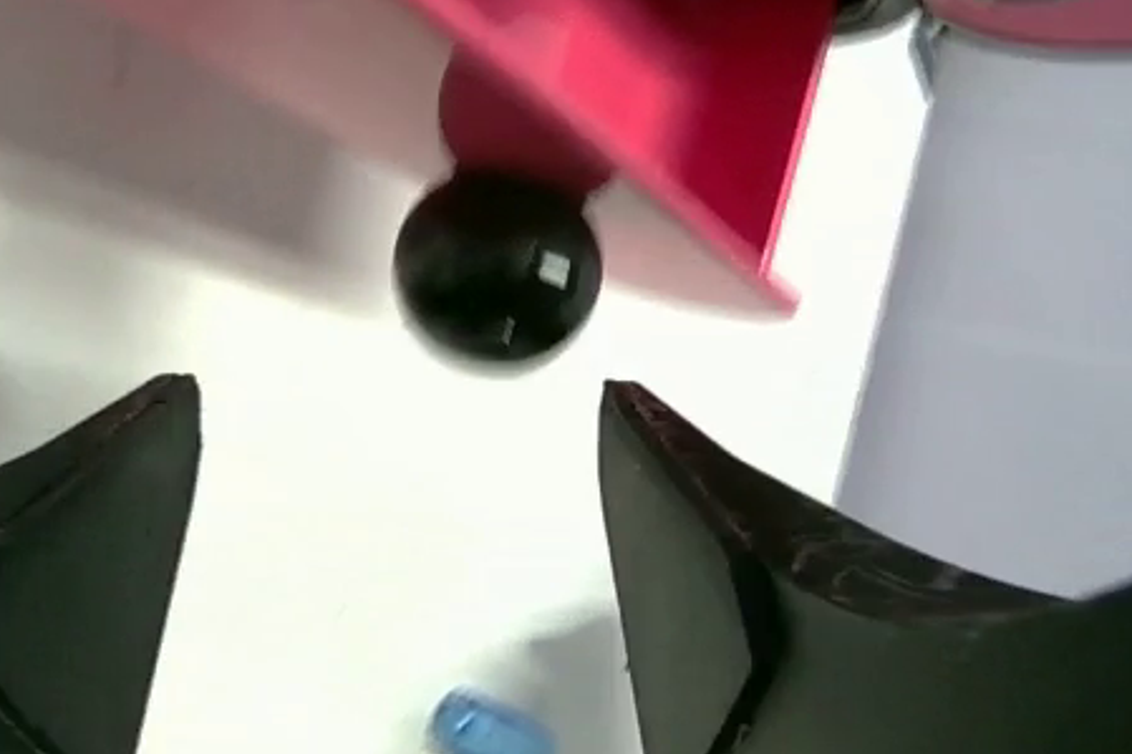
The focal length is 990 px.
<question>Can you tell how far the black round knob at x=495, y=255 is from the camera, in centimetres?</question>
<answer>13.6</answer>
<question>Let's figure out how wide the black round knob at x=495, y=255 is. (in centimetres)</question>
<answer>3.0</answer>
